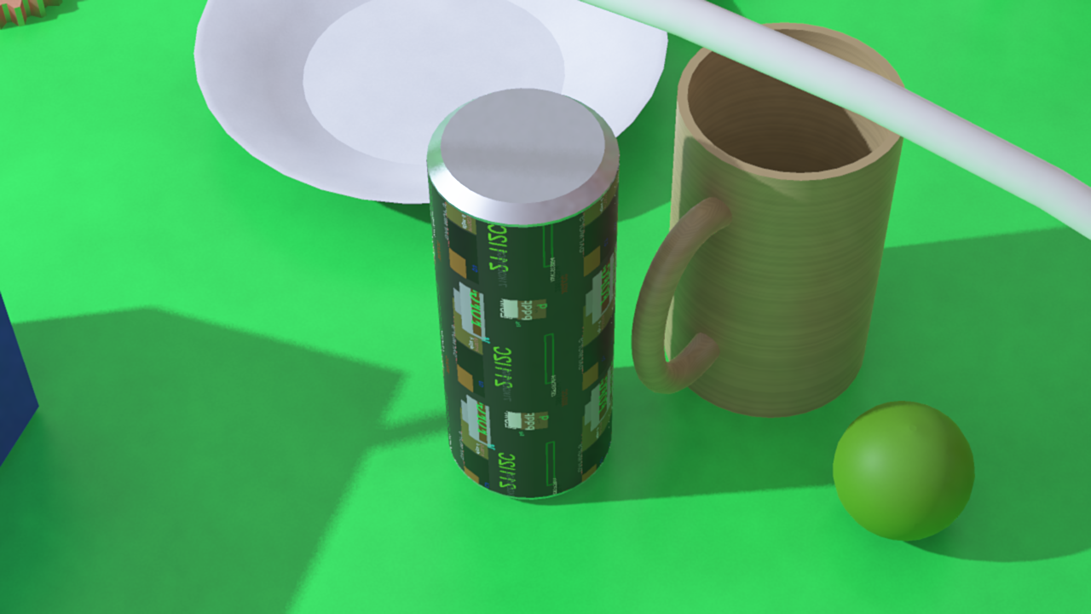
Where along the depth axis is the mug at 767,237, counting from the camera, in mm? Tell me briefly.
Roughly 569 millimetres.
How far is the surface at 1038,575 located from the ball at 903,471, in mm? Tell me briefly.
60 millimetres
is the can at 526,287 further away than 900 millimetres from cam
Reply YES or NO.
NO
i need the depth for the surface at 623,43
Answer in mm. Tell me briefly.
Looks like 731 millimetres.
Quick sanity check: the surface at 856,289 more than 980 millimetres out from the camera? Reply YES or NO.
NO
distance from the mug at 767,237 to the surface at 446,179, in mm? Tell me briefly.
105 millimetres
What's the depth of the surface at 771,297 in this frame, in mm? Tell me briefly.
Close to 588 millimetres.
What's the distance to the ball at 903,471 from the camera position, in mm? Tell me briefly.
The camera is 571 millimetres from the ball at 903,471.
